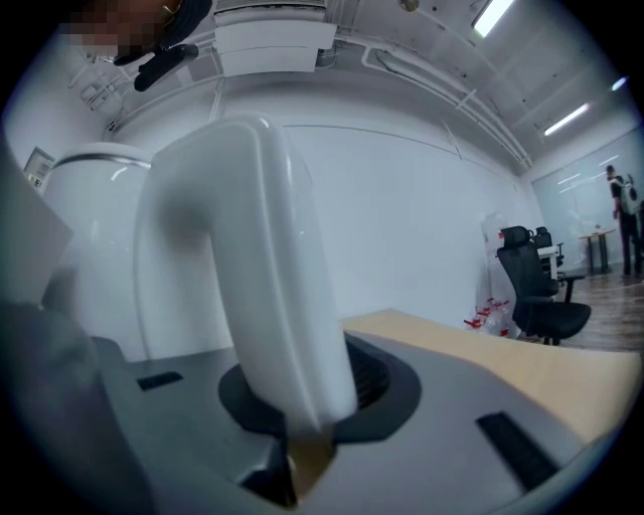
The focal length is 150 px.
What depth does the camera see the surface at [378, 306] at?
(A) 81 cm
(B) 55 cm
Answer: A
From where this photo was taken, how far away is the surface at [433, 177]?
(A) 59 cm
(B) 104 cm
Answer: B
Estimate the distance from the camera to the surface at [401, 189].
(A) 95 cm
(B) 138 cm
Answer: A
distance camera the surface at [371, 199]
(A) 90 cm
(B) 179 cm
Answer: A
What depth does the camera see the surface at [343, 274] at?
(A) 80 cm
(B) 41 cm
(C) 155 cm
Answer: A
What distance separates the surface at [335, 242] from the camera?
(A) 149 cm
(B) 82 cm
(C) 271 cm
(D) 45 cm
Answer: B
How far away does the surface at [447, 279] sit from the point where this was shot?
(A) 92 cm
(B) 46 cm
(C) 129 cm
(D) 65 cm
Answer: A
Kindly provide the distance between the surface at [335, 242] and the surface at [401, 189].
(A) 45 cm
(B) 64 cm
(C) 91 cm
Answer: B
